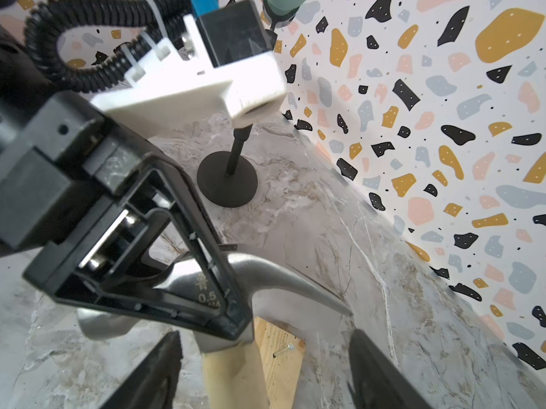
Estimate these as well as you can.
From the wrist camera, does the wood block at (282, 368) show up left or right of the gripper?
right
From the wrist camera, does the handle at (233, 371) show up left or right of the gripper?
left
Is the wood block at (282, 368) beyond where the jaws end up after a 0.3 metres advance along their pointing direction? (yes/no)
no
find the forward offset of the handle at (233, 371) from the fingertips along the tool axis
approximately 0.013 metres
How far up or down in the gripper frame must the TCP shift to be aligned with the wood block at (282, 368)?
down 0.219 metres
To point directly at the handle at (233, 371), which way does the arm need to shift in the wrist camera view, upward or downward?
down
